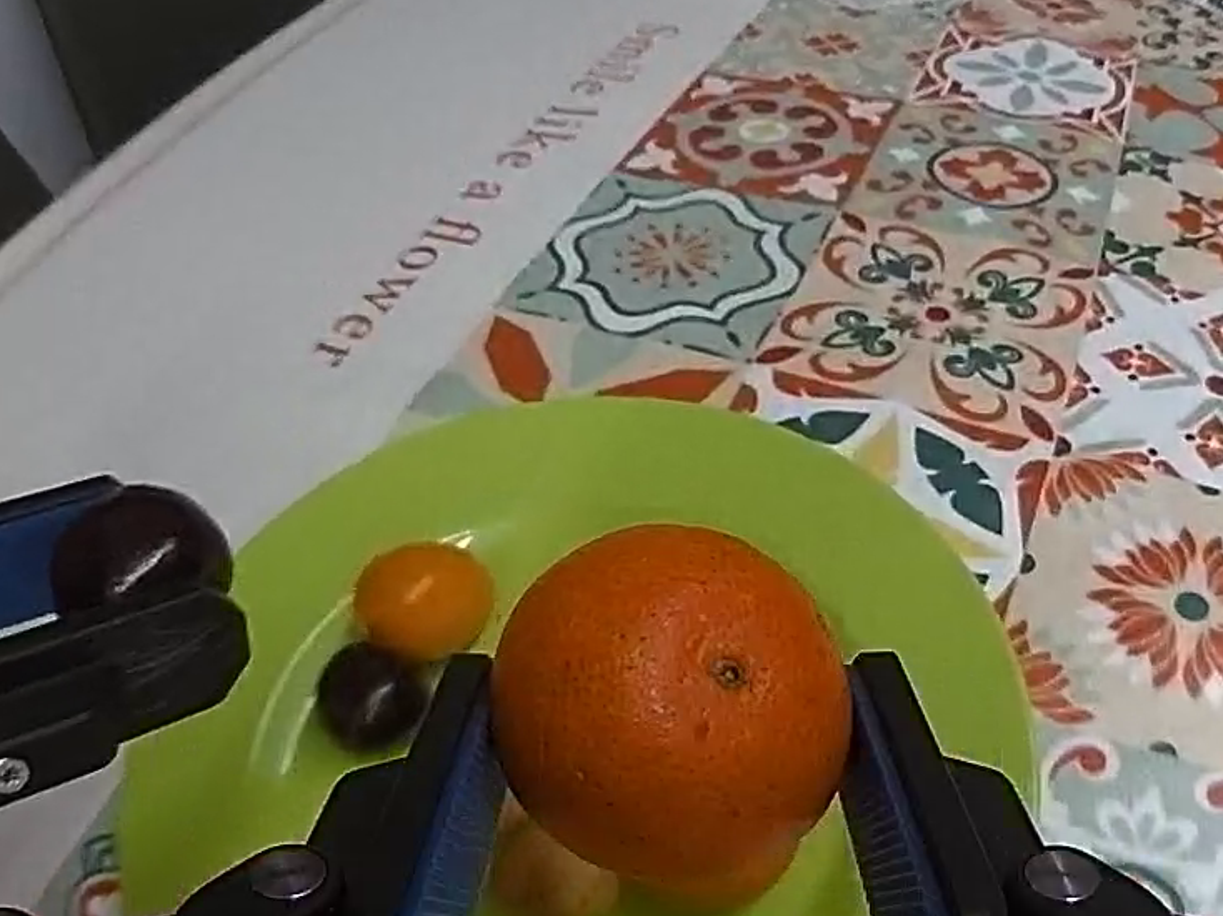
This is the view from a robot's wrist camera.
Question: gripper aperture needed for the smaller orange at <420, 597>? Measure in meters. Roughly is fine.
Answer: about 0.03 meters

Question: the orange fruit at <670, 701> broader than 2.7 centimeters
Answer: yes

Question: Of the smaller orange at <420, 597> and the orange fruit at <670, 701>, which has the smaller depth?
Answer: the orange fruit

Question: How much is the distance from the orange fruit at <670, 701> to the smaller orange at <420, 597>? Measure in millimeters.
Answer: about 155 millimeters

